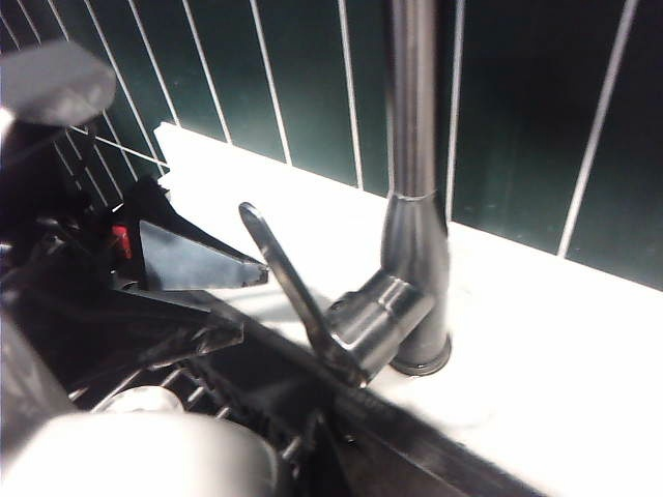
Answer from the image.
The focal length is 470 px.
1. From where this photo was taken, how far away is the surface at (334, 24)? (in mm) Number only.
299
2. Out of the surface at (276, 388) and the surface at (116, 100), which one is the farther away?
surface at (116, 100)
3. how far the surface at (461, 287) from the surface at (133, 272)
(in mm) Number only.
230
4. I need the actual distance from the surface at (116, 100) to the surface at (276, 388), not the on-screen one. (in mm) Number only.
410
